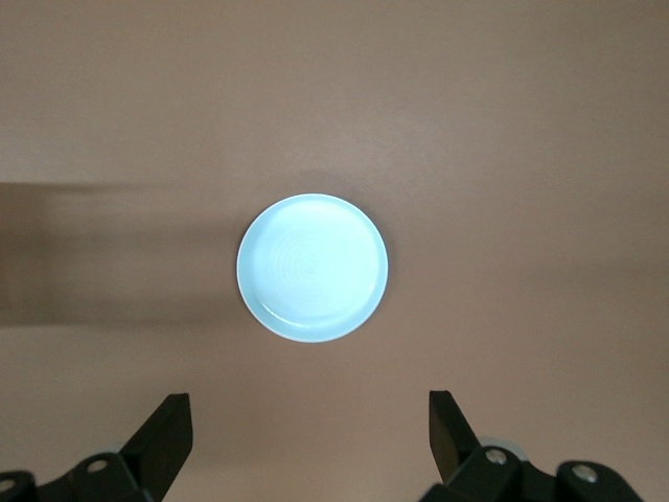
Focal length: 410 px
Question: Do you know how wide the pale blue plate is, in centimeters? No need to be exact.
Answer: about 19 cm

